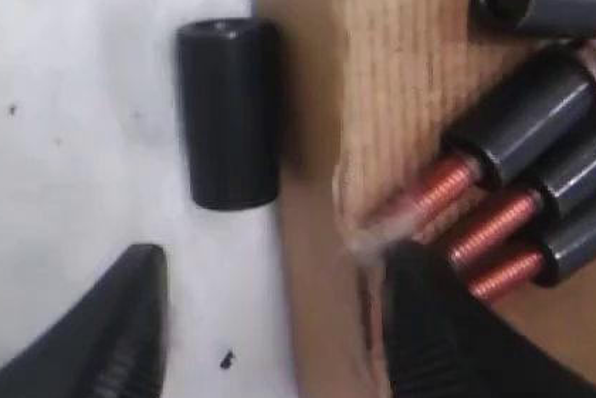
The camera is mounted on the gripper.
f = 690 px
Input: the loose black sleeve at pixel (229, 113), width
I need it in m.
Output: approximately 0.021 m
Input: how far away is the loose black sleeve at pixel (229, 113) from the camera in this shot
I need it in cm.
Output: approximately 13.2 cm
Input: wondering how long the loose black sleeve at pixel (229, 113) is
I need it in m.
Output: approximately 0.037 m
